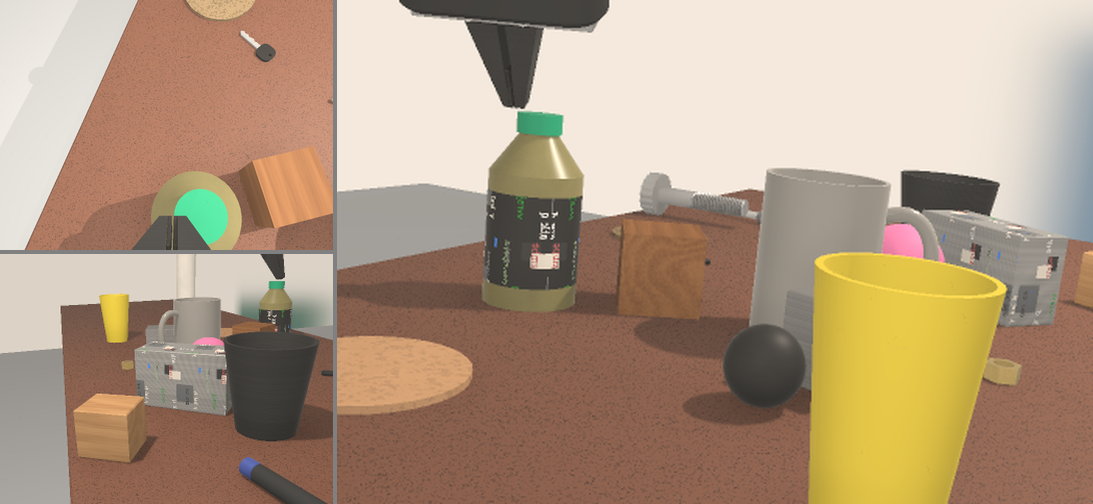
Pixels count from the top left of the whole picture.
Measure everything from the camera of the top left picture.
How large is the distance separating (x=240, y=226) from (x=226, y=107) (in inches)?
6.05

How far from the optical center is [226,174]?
28.4 centimetres

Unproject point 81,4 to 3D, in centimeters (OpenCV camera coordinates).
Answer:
(-43.6, -61.9, 142.9)

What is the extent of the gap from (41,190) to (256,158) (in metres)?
1.066

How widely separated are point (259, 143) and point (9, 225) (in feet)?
3.750

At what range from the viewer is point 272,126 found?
29.9 centimetres

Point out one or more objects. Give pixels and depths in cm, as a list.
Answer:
- key (261,49): 32.6 cm
- coaster (220,0): 35.1 cm
- block (287,188): 22.3 cm
- bottle (202,208): 15.3 cm

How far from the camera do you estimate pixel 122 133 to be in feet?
0.993

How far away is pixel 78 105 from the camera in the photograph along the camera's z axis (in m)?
1.249

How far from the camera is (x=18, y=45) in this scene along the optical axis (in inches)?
53.65

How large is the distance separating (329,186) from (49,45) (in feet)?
4.615

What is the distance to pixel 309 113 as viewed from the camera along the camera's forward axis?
11.90 inches

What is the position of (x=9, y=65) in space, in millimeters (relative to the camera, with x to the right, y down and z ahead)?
(-750, -285, 1328)

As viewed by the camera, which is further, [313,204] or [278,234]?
[278,234]

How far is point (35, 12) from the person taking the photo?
1.423 m

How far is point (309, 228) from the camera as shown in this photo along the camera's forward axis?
0.264 meters

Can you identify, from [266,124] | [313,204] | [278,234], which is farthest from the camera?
[266,124]
